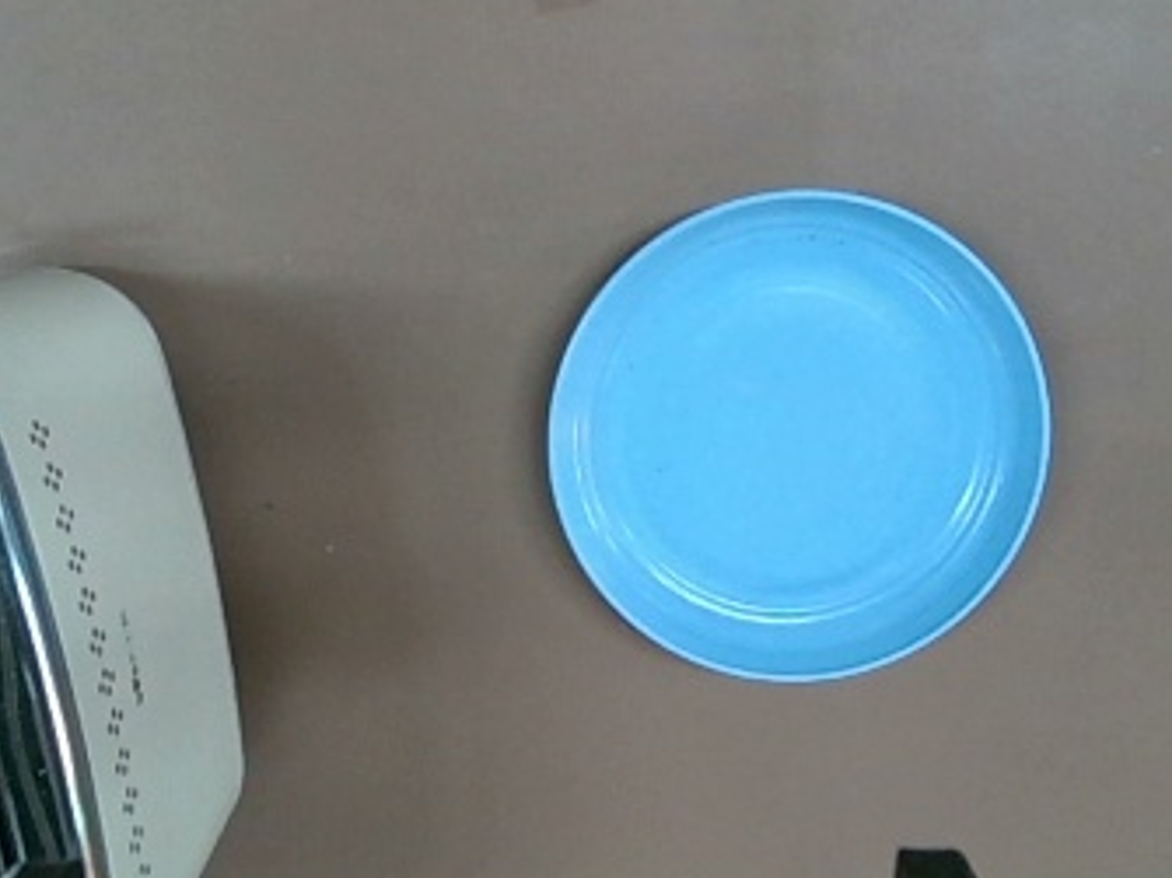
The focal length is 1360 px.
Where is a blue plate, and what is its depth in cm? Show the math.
Pixel: (799, 425)
Edge pixels: (551, 435), (1047, 435)
Span in the image = 1047 - 551 = 496 px
Physical span: about 19.8 cm
Depth = focal length * physical span / span in the image = 1360 * 19.8 / 496 = 54.3 cm
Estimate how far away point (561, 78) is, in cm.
53.1
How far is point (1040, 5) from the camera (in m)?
0.531
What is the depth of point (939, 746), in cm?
58.1
